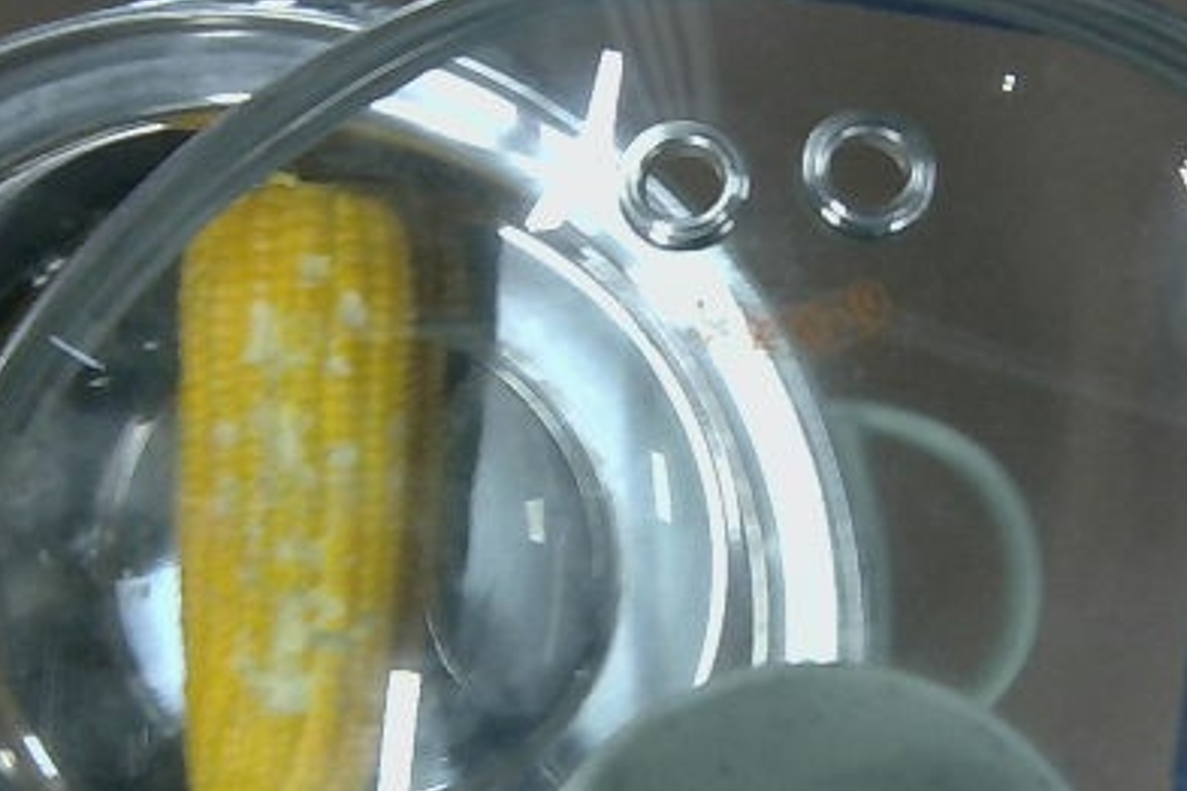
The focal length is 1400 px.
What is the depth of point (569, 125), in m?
0.23
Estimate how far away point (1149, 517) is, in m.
0.41
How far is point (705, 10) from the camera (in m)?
0.20
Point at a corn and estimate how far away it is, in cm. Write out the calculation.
Position in the image: (294, 400)
Endpoints: (182, 569), (406, 569)
Size in the image = 406 - 182 = 224 px
Actual size ≈ 4.3 cm
Depth = focal length · actual size / size in the image = 1400 · 4.3 / 224 = 26.9 cm
